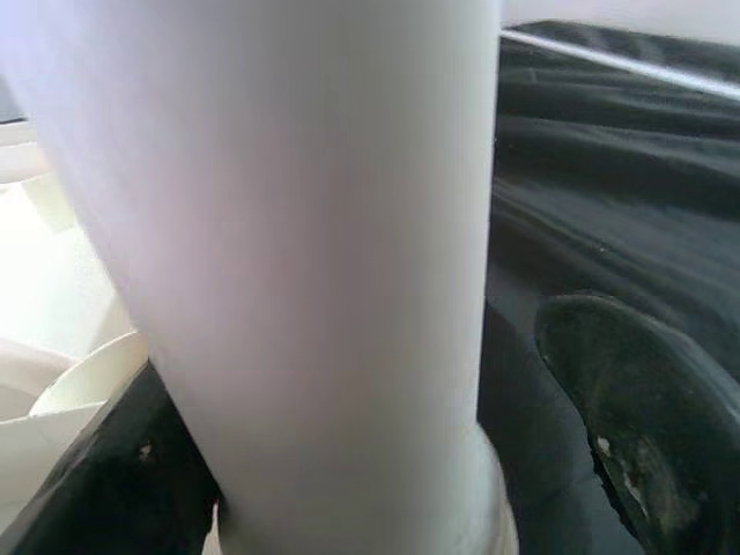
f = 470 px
Question: How much farther into the scene does point x=472, y=498 lie than point x=234, y=191?
1. 0.10 m
2. 0.18 m
3. 0.03 m
4. 0.06 m
Answer: 3

Question: Tell me the distance between the camera and point x=121, y=417.
1. 0.03 m
2. 0.06 m
Answer: 2

Question: How far is point x=596, y=323 from me, looking through this camera?
1. 0.32 m
2. 0.08 m
3. 0.16 m
4. 0.04 m
Answer: 2

Question: Estimate the real-world distance between point x=596, y=323 and point x=234, y=191.
1. 0.06 m
2. 0.13 m
Answer: 1

Question: Check whether the distance from the camera to point x=614, y=322 is below 0.03 m.
1. No
2. Yes
Answer: 1

Question: dist point x=614, y=322 to point x=121, y=417?
1. 0.22 m
2. 0.13 m
3. 0.07 m
4. 0.38 m
Answer: 3

Question: Straight-line distance, point x=472, y=498 to point x=613, y=476?
1. 0.02 m
2. 0.01 m
Answer: 1

